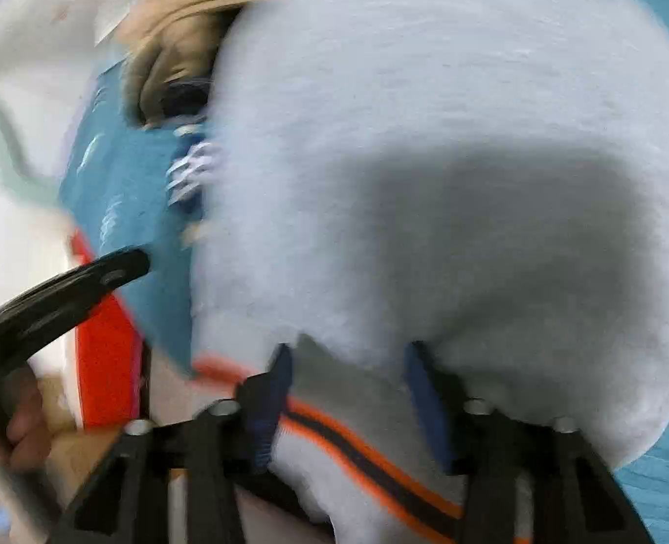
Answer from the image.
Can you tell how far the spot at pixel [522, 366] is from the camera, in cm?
9.9 cm or so.
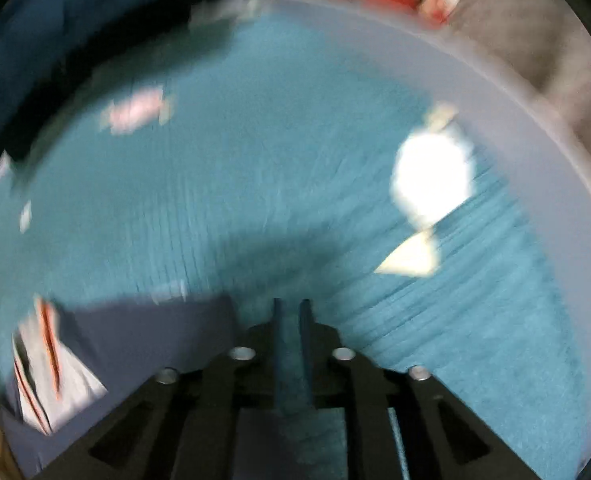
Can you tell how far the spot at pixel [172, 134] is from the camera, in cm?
22.0 cm or so.
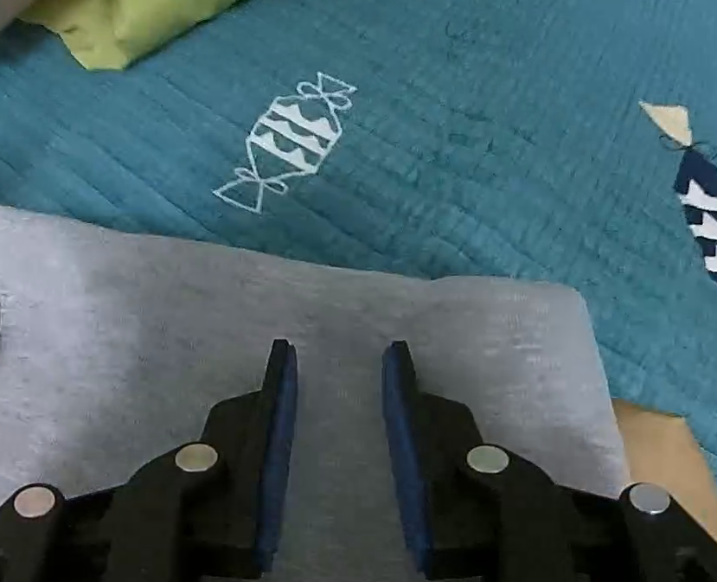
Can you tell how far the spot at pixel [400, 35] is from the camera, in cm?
27.1 cm or so.
